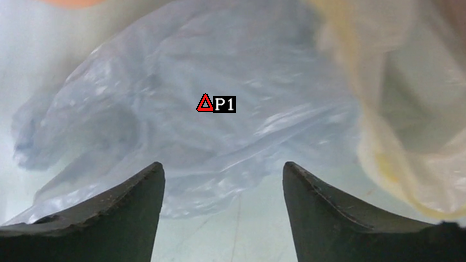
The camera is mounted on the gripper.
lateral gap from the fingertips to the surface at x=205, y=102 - left 18 mm
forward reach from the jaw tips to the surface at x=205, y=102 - 146 mm
